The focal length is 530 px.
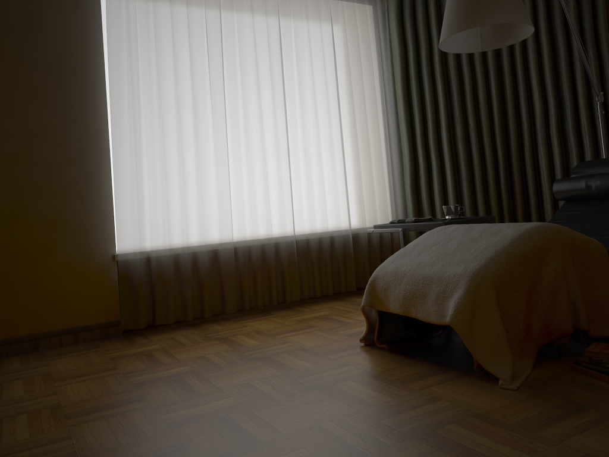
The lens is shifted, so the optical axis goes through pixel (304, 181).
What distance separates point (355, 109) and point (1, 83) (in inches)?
91.4

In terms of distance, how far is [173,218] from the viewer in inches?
126

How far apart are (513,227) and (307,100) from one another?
1970 millimetres

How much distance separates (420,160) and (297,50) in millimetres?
1239

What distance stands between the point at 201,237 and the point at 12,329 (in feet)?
3.66

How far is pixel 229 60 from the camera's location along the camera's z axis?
347 cm

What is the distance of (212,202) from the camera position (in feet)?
11.0

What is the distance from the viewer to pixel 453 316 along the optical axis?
182 cm

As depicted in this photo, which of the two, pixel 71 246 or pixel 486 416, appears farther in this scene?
pixel 71 246

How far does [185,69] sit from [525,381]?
2.57m

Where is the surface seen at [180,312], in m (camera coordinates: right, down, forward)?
(-0.75, 0.79, 3.18)

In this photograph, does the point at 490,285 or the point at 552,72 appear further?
the point at 552,72

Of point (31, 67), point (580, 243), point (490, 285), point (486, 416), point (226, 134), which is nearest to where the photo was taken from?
point (486, 416)

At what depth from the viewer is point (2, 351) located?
276 cm

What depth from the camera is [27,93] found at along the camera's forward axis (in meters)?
2.94

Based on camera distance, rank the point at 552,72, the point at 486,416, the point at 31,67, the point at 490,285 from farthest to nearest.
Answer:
1. the point at 552,72
2. the point at 31,67
3. the point at 490,285
4. the point at 486,416

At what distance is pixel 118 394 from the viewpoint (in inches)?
78.9

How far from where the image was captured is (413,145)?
4.05 metres

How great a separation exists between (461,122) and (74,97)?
2649mm

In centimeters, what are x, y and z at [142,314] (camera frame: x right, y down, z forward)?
(-93, 77, 302)

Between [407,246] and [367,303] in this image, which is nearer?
[367,303]

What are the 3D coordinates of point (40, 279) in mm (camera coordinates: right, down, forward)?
(-1450, 539, 2887)

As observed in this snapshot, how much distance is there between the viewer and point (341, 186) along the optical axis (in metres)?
3.81
